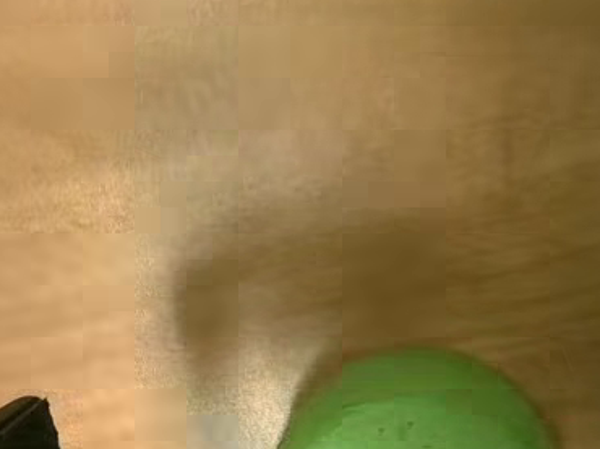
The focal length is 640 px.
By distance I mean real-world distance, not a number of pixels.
Tell me the distance between the point at (x=419, y=444) and the point at (x=313, y=428). 0.02 metres
I'm wondering how far the point at (x=242, y=299) is from the point at (x=7, y=182). 0.05 metres
Range to the point at (x=454, y=205)? 0.12 metres
Any idea how far the point at (x=516, y=98) is from the point at (x=454, y=205)? 0.02 metres
What distance separates the point at (x=31, y=20) from the camera? 0.12 metres
